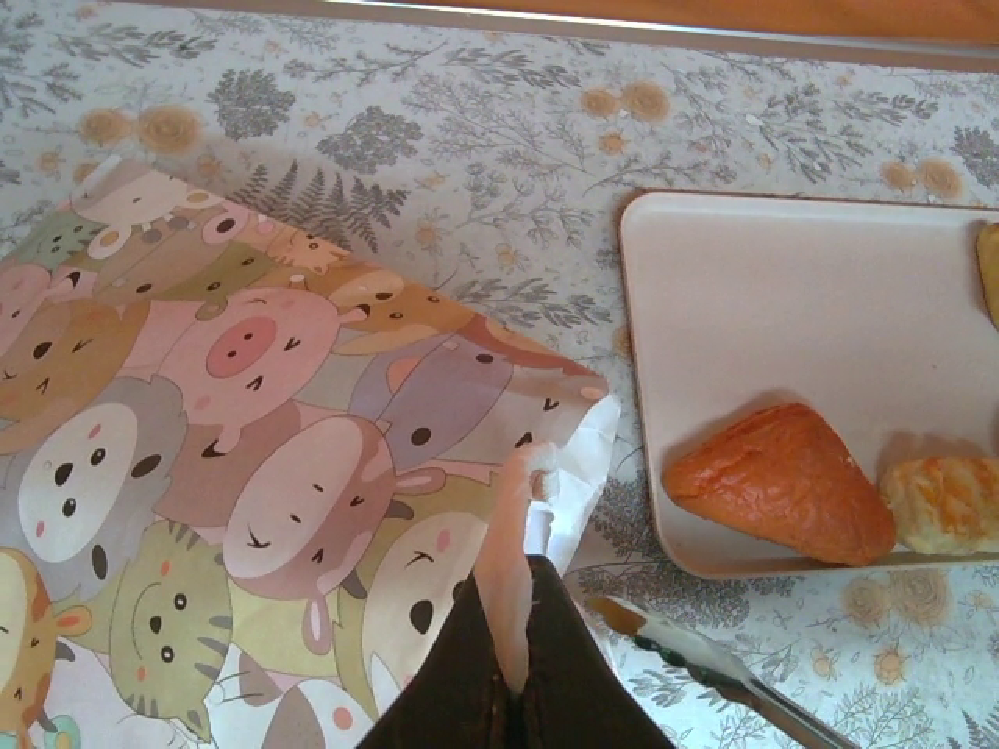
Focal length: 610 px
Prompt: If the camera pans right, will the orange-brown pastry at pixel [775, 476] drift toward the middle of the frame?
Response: yes

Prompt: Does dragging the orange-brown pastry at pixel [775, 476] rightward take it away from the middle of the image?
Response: yes

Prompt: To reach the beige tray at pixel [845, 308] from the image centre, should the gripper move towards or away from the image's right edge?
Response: towards

